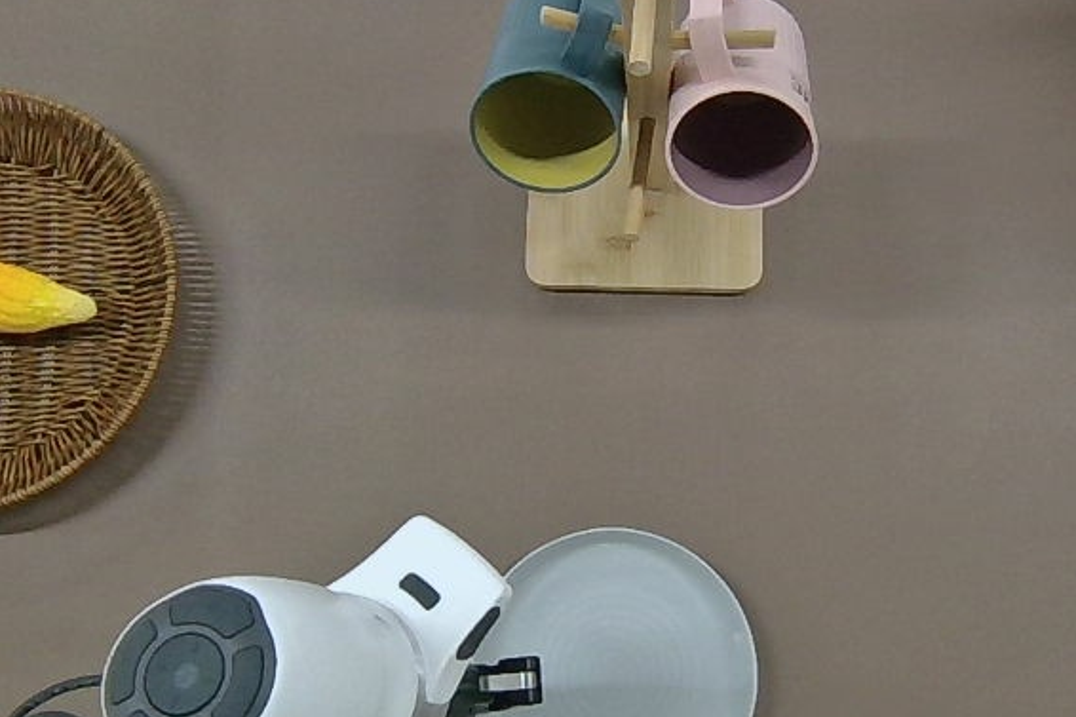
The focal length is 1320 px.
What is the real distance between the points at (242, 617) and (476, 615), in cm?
15.1
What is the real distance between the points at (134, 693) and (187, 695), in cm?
2.2
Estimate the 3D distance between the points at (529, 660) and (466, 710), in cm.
5.5
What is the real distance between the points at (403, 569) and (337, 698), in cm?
12.0
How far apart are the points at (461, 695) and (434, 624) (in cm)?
7.4
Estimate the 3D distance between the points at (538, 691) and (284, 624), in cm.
25.3
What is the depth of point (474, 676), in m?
0.716
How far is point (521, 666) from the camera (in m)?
0.752
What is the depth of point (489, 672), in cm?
74.0
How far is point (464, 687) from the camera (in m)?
0.701
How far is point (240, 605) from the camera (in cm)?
51.4
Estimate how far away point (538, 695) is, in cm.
74.9
